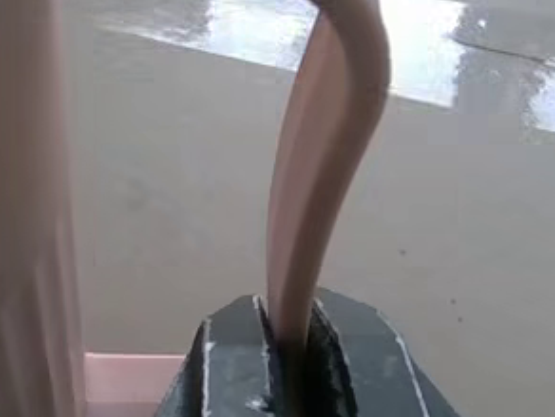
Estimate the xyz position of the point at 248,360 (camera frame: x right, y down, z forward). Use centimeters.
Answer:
(-0.3, 1.6, 7.6)

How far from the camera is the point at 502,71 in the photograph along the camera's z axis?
0.751 feet

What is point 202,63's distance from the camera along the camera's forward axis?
9.59 inches

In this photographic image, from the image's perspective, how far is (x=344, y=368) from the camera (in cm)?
7.4

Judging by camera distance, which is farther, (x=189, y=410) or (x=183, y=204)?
(x=183, y=204)

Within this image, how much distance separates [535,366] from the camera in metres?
0.150

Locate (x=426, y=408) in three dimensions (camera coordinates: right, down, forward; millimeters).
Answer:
(14, 19, 71)

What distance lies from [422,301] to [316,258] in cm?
9.2

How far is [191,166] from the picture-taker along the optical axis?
20.4 centimetres

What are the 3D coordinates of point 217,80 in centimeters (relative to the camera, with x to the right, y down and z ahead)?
(-1.9, -4.0, 23.5)

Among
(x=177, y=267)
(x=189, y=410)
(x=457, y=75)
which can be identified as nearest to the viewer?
(x=189, y=410)

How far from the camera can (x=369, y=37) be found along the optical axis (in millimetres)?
65

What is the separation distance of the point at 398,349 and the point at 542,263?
0.339 feet

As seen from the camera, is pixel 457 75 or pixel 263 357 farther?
pixel 457 75

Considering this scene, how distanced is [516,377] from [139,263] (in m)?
0.087

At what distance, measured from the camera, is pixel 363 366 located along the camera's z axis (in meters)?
0.075

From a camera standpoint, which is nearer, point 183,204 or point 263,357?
point 263,357

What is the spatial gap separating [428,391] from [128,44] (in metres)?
0.209

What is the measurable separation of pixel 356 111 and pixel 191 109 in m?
0.161

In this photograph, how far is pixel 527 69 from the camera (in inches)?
9.00

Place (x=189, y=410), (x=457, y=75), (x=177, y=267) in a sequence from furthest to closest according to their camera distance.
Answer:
(x=457, y=75), (x=177, y=267), (x=189, y=410)

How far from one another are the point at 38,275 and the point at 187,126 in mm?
140

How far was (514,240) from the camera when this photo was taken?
0.176 metres
